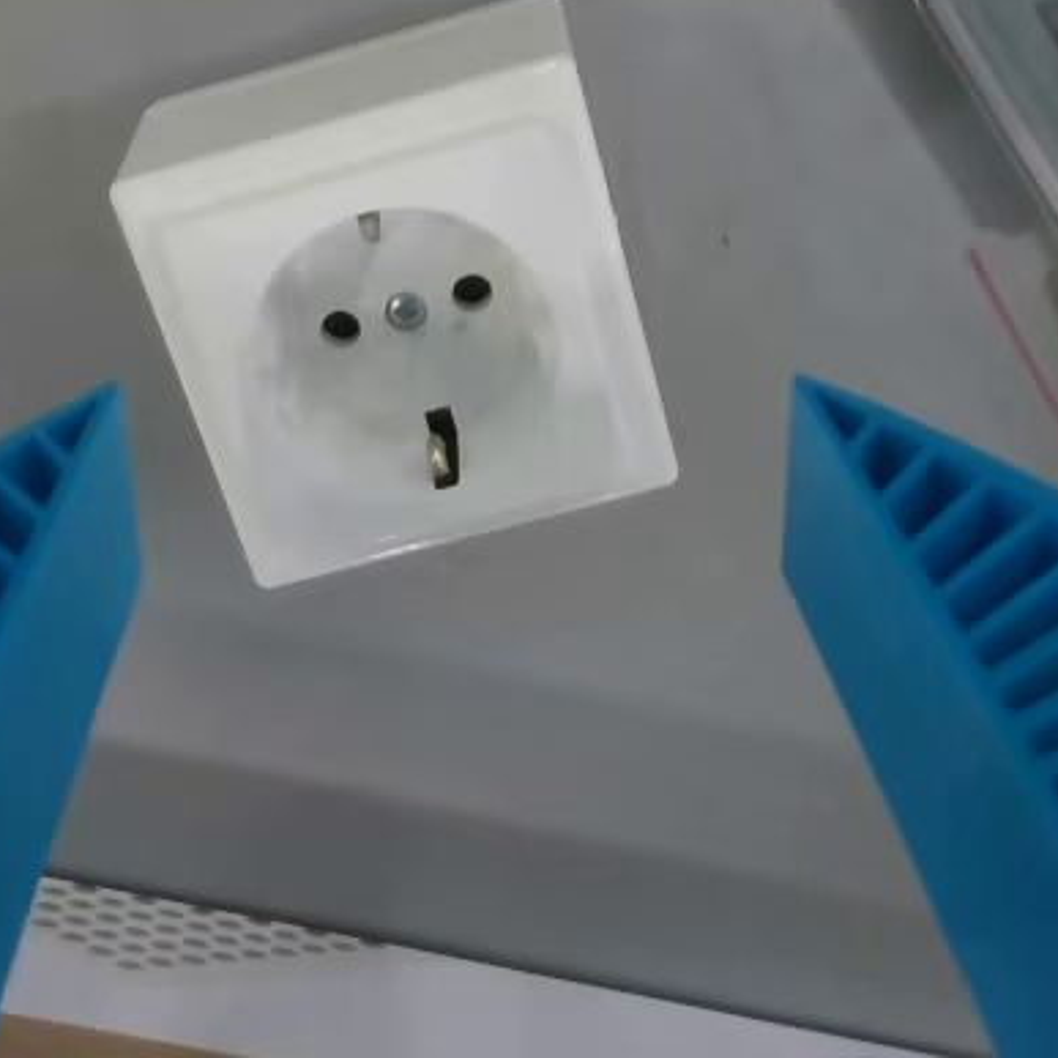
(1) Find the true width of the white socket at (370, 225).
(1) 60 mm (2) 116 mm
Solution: (1) 60 mm
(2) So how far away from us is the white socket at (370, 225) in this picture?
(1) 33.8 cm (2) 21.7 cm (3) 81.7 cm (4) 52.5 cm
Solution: (2) 21.7 cm
